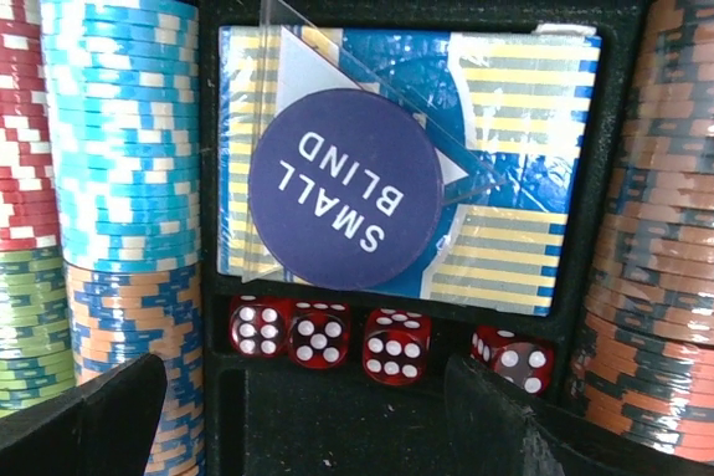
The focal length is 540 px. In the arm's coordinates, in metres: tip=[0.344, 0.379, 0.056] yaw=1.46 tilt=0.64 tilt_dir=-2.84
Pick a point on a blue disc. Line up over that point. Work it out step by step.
Blue disc: pixel (55, 56)
Going straight down, the gripper lands at: (308, 357)
Offset right in the image: about -0.055 m
Offset up in the image: about 0.079 m
Image right, in the arm's axes = (cos(yaw), sin(yaw)) = (cos(1.46), sin(1.46)) = (0.111, 0.994)
Image up, in the arm's axes = (-sin(yaw), cos(yaw)) = (-0.994, 0.111)
Move = offset right * image right + offset up * image up = -0.055 * (0.111, 0.994) + 0.079 * (-0.994, 0.111) = (-0.085, -0.046) m
Target = tip + move = (0.344, 0.379) + (-0.085, -0.046) = (0.259, 0.333) m
Length of the move = sqrt((-0.085)^2 + (-0.046)^2) = 0.097 m
Lined up before the move (within 0.02 m)? 0.097 >= 0.02, so no
